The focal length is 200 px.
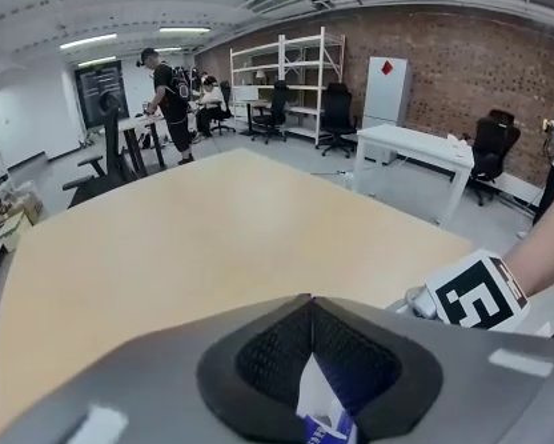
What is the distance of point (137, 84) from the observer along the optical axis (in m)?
4.69

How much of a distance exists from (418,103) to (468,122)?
2.858 ft

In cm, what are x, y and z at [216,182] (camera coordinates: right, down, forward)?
(-22.6, -14.4, 73.0)

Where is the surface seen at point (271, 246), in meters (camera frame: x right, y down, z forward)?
(-0.014, 0.055, 0.464)

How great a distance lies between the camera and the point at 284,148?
11.790 feet

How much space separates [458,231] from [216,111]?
5.10 meters

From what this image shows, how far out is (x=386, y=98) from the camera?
2.31 meters

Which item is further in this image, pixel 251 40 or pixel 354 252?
pixel 251 40

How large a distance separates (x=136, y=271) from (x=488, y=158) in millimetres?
2978

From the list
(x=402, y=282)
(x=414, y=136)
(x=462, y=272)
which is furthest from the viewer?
(x=414, y=136)

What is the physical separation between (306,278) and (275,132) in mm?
4530

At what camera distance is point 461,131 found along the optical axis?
2127mm

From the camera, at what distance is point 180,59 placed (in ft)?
17.25

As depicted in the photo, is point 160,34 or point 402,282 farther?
point 160,34

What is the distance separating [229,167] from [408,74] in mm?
3044

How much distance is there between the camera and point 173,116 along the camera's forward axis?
2336 mm

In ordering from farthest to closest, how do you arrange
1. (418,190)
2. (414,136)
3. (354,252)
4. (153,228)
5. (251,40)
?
(251,40) → (418,190) → (414,136) → (153,228) → (354,252)

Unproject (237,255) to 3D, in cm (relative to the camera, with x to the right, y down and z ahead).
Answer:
(-8.7, 7.4, 44.7)

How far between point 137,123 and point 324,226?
2.95 meters

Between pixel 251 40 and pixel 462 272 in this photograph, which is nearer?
pixel 462 272

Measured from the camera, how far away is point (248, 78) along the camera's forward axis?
15.320 ft

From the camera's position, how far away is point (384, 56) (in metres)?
2.46

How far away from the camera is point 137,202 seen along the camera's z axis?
2.102 feet
